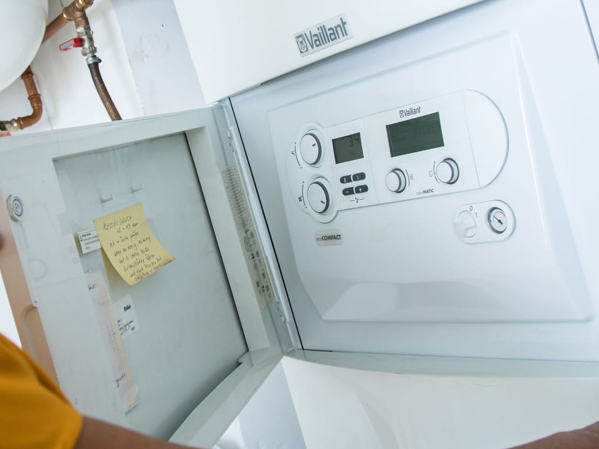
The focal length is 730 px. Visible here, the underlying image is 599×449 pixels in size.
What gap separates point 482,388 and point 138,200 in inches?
18.6

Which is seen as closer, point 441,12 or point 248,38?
point 441,12

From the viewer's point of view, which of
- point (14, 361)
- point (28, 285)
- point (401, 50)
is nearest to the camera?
point (14, 361)

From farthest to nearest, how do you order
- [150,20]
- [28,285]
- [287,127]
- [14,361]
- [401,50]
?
1. [150,20]
2. [287,127]
3. [401,50]
4. [28,285]
5. [14,361]

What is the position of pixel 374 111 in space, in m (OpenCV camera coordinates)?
(0.09, -0.14, 0.87)

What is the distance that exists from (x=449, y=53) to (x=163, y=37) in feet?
3.03

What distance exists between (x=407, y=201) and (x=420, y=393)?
0.80ft

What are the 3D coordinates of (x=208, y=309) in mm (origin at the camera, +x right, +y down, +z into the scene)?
(-127, 118, 1018)

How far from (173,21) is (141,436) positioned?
1.26m

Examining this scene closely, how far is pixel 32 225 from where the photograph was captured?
73 centimetres

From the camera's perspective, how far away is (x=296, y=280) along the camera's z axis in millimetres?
1051

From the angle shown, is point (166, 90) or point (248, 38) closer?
point (248, 38)

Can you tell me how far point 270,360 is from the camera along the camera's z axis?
104cm

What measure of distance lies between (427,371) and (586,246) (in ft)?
0.83

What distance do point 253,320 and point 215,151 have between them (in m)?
0.25

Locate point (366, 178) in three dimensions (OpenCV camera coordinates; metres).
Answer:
(0.08, -0.06, 0.90)

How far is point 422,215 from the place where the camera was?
0.86 meters

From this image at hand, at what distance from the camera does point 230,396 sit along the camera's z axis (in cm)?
94

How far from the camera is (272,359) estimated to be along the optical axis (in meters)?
1.04

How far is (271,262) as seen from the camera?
42.2 inches

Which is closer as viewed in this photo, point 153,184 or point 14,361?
point 14,361

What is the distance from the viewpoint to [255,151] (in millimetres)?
1046

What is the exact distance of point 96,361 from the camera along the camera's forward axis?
76 cm
